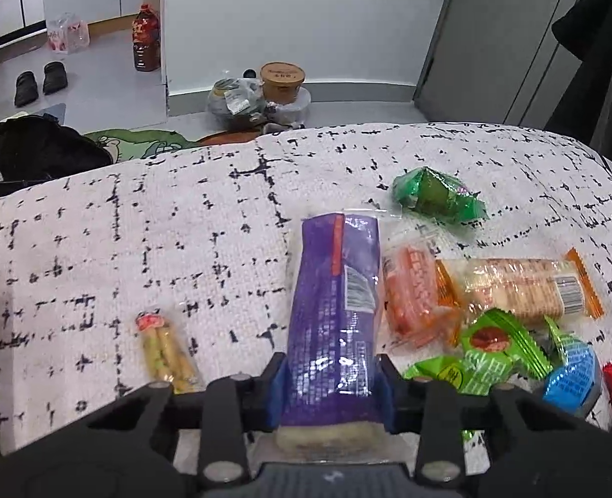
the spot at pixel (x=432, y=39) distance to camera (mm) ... 1173
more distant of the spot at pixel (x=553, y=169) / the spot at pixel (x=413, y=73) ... spot at pixel (x=413, y=73)
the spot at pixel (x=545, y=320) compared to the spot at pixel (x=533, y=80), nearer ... spot at pixel (x=545, y=320)
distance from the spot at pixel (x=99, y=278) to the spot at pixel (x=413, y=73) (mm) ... 1400
